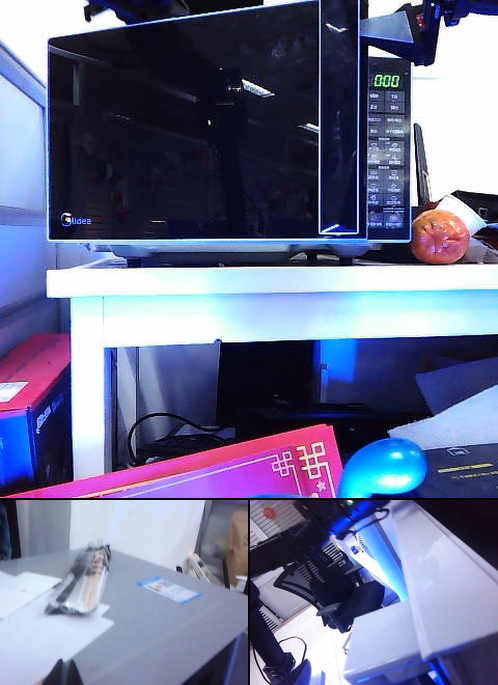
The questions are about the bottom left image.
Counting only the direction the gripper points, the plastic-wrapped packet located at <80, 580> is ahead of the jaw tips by 18 centimeters.
